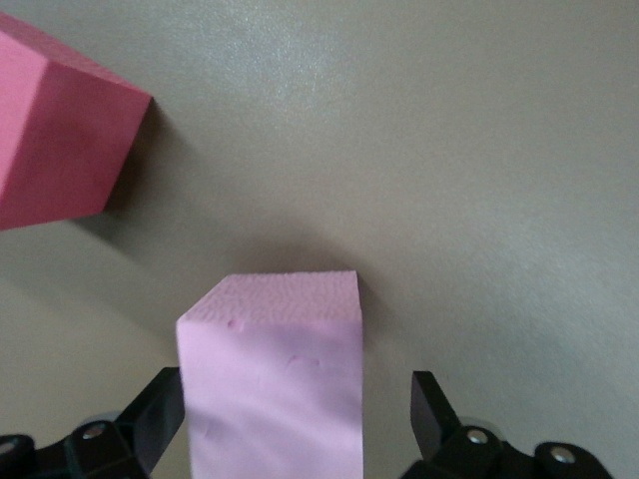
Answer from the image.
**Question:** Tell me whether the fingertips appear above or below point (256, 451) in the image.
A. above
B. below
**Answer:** A

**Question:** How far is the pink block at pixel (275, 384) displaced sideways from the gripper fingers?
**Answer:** left by 0.5 centimeters

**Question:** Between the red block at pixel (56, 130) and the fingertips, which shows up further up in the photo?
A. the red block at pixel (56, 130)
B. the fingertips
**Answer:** A

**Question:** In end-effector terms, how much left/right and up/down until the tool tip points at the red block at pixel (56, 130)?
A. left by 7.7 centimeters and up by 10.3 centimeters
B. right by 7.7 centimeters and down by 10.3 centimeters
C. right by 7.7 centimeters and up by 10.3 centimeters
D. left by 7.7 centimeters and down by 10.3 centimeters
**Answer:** A

